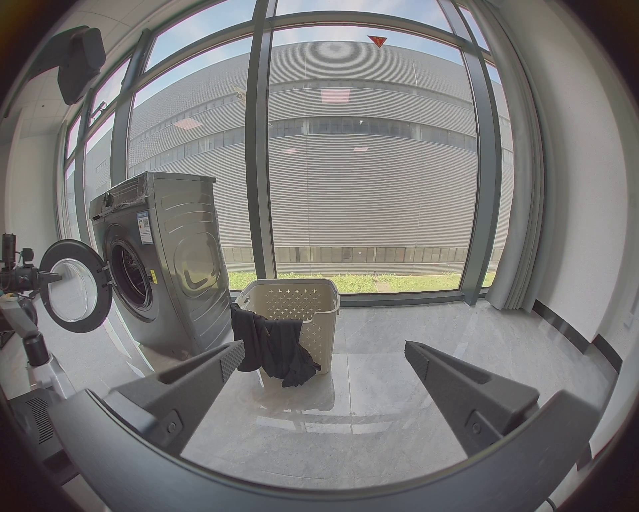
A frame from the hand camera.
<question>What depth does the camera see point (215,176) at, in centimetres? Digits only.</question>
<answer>97.2</answer>
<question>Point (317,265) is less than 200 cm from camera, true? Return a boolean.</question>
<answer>true</answer>
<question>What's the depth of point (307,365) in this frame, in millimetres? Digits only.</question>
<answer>556</answer>
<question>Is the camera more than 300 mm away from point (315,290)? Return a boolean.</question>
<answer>true</answer>
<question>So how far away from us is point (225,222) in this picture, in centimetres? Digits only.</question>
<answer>106.9</answer>
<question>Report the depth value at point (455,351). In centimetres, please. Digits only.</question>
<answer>68.1</answer>
